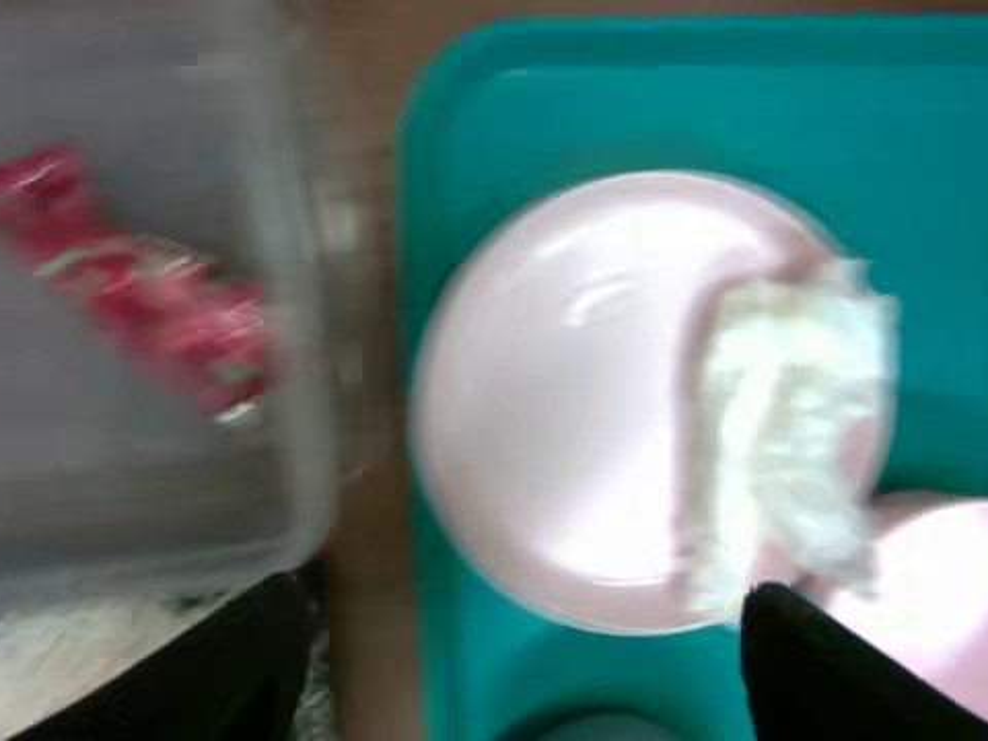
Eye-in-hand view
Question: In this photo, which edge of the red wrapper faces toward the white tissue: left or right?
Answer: right

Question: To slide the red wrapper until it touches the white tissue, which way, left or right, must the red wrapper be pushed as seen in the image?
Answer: right

